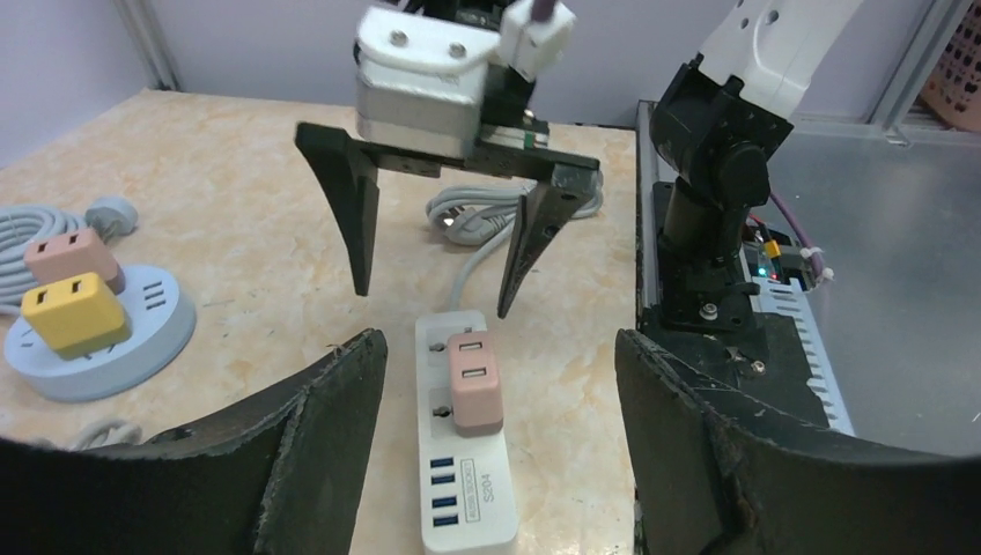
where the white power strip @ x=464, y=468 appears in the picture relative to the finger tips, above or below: Below
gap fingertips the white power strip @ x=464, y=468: 147mm
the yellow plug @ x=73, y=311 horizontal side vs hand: Left
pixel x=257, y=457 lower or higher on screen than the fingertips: Lower
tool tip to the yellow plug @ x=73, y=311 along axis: 99mm
